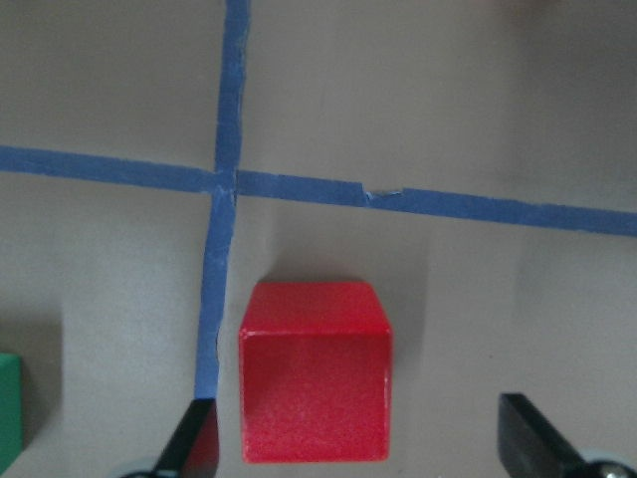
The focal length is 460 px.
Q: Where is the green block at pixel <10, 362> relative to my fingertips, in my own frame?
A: 14.0 cm to the left, then 0.3 cm up, then 3.0 cm forward
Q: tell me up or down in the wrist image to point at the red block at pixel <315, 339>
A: up
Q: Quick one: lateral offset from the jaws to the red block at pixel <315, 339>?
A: 1.4 cm to the left
